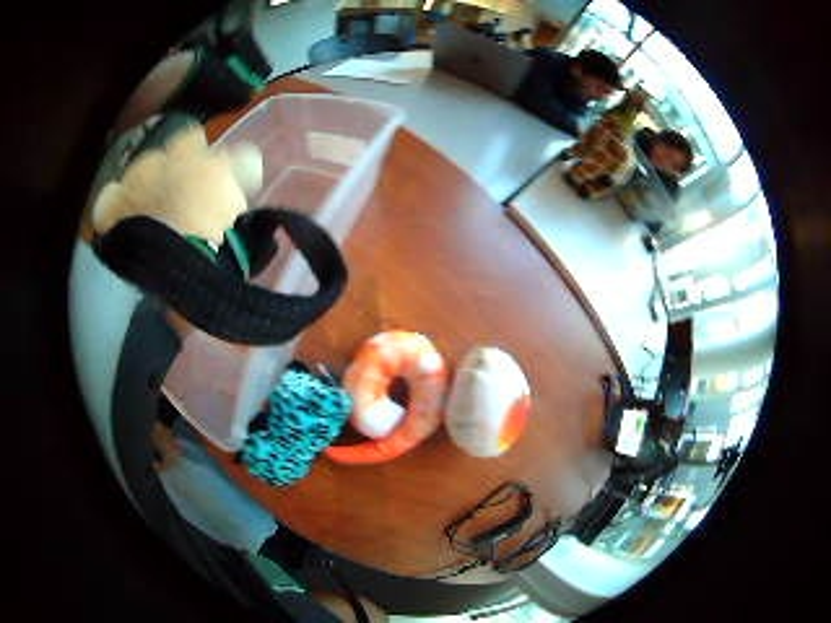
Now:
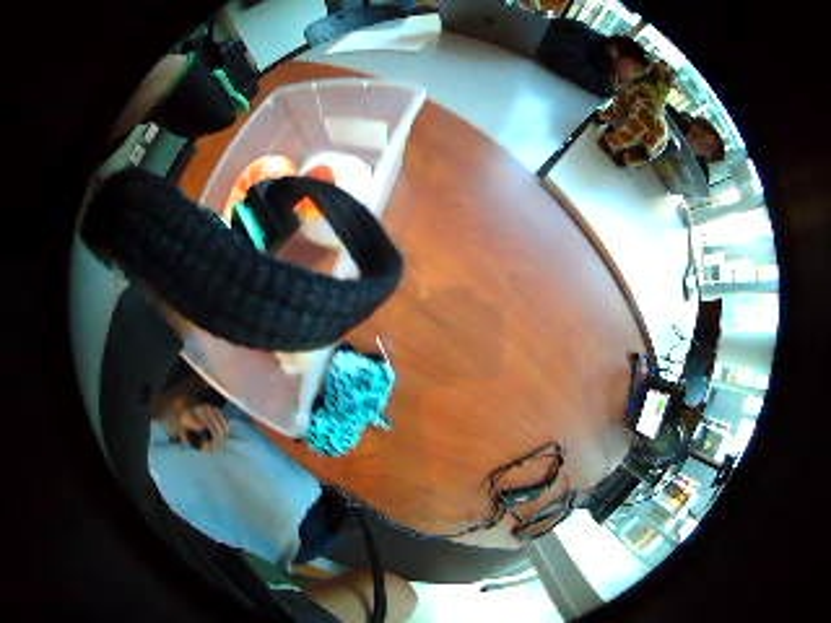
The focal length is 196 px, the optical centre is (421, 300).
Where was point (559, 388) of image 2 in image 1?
[531, 414]
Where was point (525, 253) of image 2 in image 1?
[490, 276]
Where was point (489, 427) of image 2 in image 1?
[458, 459]
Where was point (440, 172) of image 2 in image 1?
[410, 195]
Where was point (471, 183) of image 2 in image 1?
[439, 207]
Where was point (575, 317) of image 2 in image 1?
[542, 341]
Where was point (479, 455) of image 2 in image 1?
[448, 491]
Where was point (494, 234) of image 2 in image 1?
[459, 257]
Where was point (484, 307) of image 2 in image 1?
[448, 329]
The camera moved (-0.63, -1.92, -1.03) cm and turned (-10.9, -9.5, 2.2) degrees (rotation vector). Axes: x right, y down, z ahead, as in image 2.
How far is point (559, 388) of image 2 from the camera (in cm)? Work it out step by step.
Same point in image 1: (531, 414)
Lens distortion: too large to triangulate
Estimated depth ≈ 24.1 cm
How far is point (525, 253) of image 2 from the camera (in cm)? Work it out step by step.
Same point in image 1: (490, 276)
Lens distortion: too large to triangulate
Estimated depth ≈ 22.6 cm
